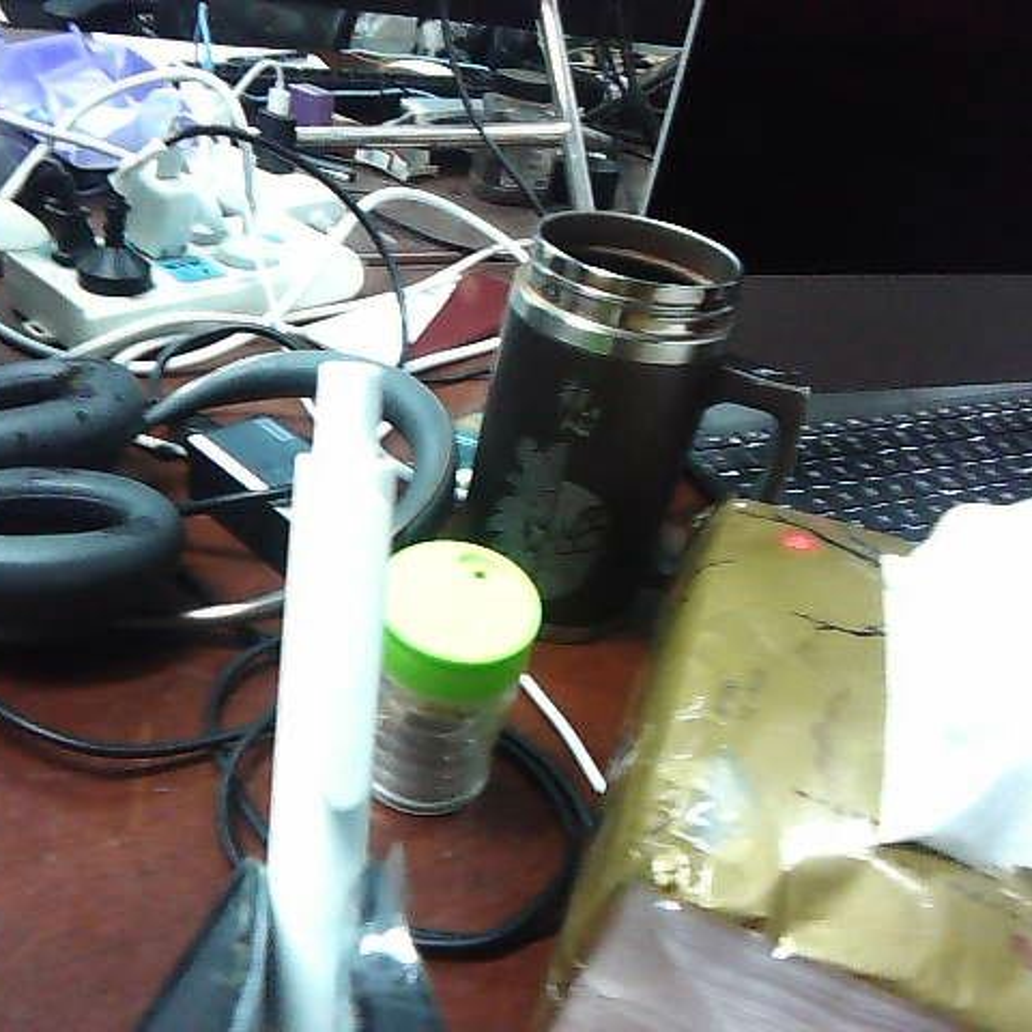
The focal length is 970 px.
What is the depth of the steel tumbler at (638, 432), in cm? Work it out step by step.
Real size ≈ 16.3 cm
Opposite edges: (592, 634), (686, 227)
Size in pixels = √((686 - 592)² + (634 - 227)²) = 418 px
Depth = focal length · real size / size in pixels = 970 · 16.3 / 418 = 37.8 cm
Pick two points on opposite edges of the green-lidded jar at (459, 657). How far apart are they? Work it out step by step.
Real size ≈ 8.9 cm
Opposite edges: (447, 812), (469, 544)
Size in pixels = √((469 - 447)² + (812 - 544)²) = 269 px
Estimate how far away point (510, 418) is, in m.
0.368
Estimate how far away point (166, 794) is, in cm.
31.6
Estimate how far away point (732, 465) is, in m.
0.501
